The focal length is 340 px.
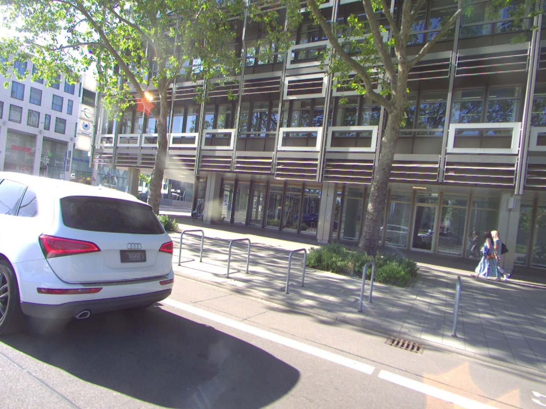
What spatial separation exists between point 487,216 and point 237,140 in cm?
1390

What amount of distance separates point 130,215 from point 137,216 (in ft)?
1.75

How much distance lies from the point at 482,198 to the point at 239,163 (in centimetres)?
1288

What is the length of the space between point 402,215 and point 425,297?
13938 mm

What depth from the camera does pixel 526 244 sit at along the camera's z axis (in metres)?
18.8

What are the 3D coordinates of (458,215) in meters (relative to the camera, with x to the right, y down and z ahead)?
(11.41, 0.66, 21.51)

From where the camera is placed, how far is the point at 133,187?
24186 millimetres

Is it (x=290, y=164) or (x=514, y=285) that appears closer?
(x=514, y=285)

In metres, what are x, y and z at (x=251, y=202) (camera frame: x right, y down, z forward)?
(-1.49, -0.11, 22.61)

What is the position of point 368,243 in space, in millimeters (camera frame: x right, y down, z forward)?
(3015, 1200, 10847)

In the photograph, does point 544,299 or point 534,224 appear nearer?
point 544,299

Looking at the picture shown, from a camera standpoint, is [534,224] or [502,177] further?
[534,224]

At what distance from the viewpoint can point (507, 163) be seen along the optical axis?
1285 cm

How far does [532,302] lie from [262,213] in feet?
65.5

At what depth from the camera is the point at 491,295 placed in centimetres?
932

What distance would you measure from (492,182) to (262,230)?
12.0 metres

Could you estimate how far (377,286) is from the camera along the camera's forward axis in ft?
28.5

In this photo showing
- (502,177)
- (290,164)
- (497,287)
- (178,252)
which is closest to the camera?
(178,252)

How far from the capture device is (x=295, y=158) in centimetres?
1667

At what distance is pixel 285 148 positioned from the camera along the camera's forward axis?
16923 millimetres

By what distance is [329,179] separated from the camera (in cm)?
1723

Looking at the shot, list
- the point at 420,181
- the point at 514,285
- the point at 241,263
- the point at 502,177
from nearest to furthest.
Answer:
the point at 241,263 < the point at 514,285 < the point at 502,177 < the point at 420,181

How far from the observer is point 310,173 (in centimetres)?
1630
